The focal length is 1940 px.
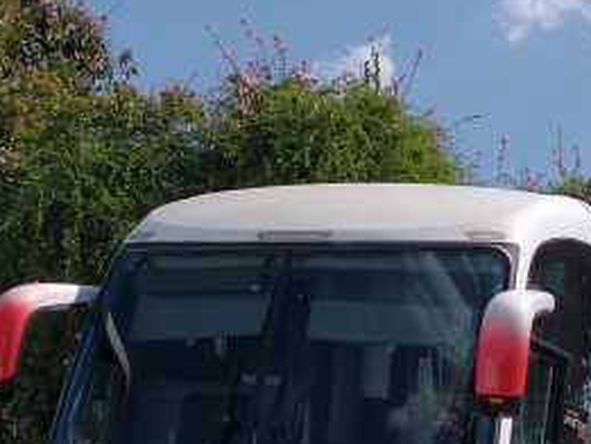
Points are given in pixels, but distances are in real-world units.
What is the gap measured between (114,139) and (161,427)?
11.6 metres

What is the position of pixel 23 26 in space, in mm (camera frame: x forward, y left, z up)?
(27145, 3728, 2681)

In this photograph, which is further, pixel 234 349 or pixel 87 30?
pixel 87 30

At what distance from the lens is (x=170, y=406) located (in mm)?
10561

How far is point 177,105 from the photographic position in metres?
21.8

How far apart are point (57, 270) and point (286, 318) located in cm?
1125

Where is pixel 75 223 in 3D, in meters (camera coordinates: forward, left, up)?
(21.34, 2.39, -0.02)

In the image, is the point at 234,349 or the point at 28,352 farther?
the point at 28,352

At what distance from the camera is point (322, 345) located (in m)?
10.6

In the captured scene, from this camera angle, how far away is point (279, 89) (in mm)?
21151

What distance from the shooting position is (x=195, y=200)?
12.1 m

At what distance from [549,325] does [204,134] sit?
34.6ft

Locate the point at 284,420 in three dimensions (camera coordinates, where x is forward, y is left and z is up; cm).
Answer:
(1033, 6, -105)

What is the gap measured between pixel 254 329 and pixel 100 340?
95 centimetres

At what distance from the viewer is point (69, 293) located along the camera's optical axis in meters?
11.4

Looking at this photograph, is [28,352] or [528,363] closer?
[528,363]

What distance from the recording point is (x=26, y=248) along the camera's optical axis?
21.8m

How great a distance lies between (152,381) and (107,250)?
1056 centimetres

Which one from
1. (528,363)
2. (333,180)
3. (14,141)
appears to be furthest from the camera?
(14,141)

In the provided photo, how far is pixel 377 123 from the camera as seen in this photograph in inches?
828

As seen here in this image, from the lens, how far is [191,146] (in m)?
21.4

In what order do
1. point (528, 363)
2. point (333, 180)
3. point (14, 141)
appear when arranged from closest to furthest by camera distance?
point (528, 363)
point (333, 180)
point (14, 141)

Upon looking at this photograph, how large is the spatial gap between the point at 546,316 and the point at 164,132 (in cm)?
1106
